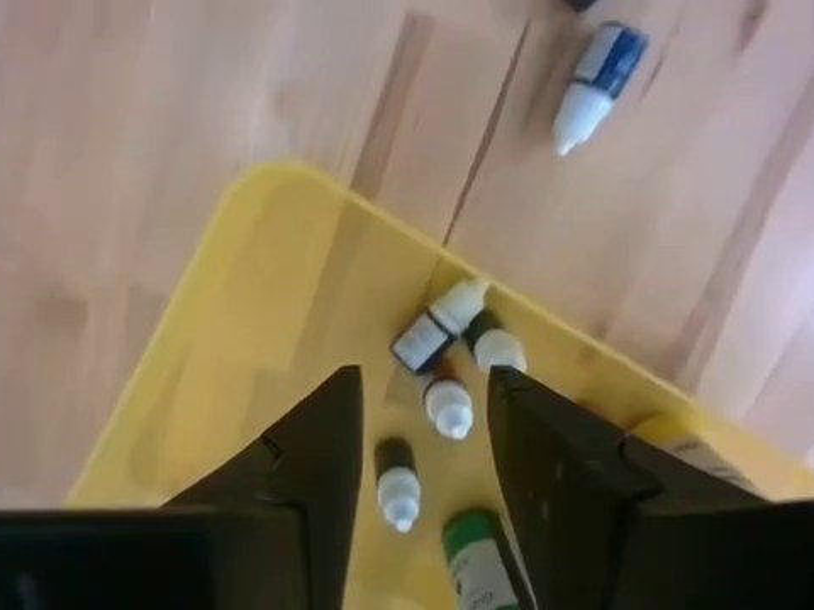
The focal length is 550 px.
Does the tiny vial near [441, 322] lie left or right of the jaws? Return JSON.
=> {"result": "right"}
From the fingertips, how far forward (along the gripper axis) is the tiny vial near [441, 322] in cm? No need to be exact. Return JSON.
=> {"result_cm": 11}
